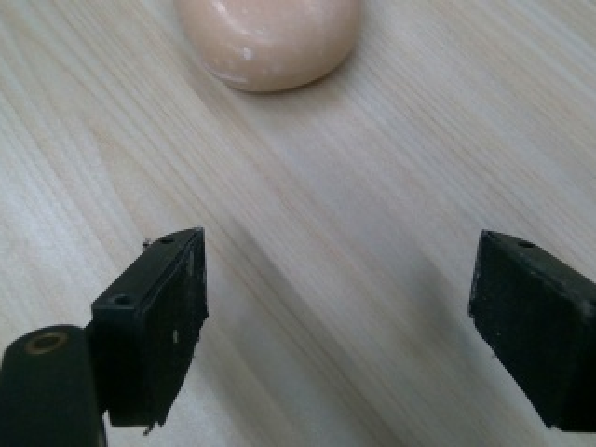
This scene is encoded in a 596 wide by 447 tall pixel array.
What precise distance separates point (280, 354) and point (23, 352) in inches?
2.78

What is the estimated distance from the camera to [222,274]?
0.12m

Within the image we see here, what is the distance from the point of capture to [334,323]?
11.9cm

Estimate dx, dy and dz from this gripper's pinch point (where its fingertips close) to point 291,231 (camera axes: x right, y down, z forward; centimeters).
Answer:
(-1.1, -0.4, 1.2)

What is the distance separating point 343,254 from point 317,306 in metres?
0.02

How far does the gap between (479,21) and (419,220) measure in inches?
2.88

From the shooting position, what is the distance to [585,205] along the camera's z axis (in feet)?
0.41

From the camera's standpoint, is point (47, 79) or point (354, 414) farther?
point (47, 79)

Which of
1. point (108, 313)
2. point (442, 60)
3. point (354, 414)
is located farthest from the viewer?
point (442, 60)

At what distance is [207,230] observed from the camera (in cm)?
12.5

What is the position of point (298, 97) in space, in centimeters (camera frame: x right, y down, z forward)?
(0.0, -4.1, 13.3)

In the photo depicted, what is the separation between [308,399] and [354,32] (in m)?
0.11

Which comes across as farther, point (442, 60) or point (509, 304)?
point (442, 60)

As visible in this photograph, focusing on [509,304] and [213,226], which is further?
[213,226]

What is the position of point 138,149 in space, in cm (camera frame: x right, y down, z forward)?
(-5.1, -2.4, 13.0)

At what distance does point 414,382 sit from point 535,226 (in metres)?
0.06

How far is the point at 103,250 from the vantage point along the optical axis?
12.4cm

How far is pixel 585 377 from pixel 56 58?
169 mm

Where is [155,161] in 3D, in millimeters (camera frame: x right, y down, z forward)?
(-45, -20, 129)

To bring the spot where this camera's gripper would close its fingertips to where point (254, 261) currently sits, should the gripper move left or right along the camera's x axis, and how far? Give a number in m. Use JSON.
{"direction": "left", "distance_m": 0.022}

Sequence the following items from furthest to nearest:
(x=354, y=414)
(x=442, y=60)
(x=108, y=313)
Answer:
(x=442, y=60), (x=354, y=414), (x=108, y=313)

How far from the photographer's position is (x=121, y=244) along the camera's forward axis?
12.4 centimetres

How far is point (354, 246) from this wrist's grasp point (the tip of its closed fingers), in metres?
0.01

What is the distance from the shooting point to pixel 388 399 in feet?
0.38

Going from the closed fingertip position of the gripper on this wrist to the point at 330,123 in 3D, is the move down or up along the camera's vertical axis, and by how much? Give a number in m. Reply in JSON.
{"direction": "up", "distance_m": 0.038}

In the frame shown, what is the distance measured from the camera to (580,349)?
64 millimetres

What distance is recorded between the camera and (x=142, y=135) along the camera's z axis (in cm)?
13.1
